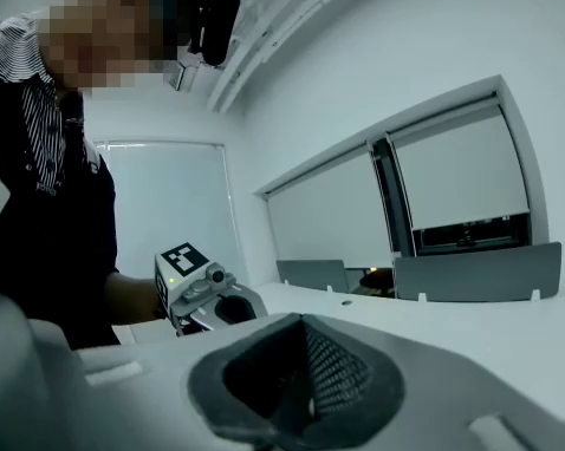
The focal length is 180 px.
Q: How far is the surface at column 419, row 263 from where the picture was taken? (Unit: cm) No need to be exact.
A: about 73 cm
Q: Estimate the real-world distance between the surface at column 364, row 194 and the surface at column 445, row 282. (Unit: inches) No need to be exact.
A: about 30 in
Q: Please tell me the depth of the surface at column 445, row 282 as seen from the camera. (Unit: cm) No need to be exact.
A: about 63 cm
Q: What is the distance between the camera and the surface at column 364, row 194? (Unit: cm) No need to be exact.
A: about 115 cm
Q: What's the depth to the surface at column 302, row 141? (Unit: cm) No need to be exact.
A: about 135 cm
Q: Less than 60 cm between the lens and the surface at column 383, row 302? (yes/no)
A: no
